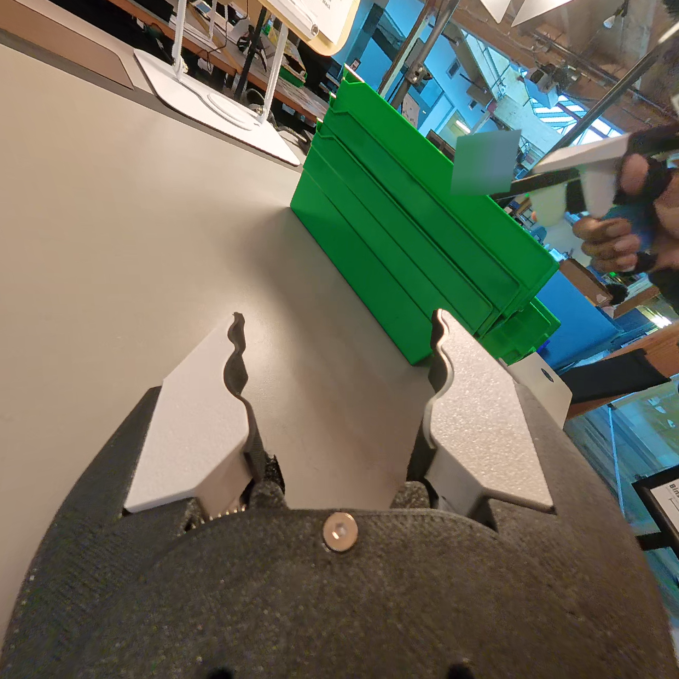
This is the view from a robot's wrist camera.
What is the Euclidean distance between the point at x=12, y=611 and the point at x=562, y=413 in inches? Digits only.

25.1

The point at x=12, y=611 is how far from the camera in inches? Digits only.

3.3

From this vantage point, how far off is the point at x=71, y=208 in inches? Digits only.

7.3

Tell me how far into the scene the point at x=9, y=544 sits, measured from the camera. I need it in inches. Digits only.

3.6

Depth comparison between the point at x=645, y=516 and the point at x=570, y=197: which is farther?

point at x=645, y=516

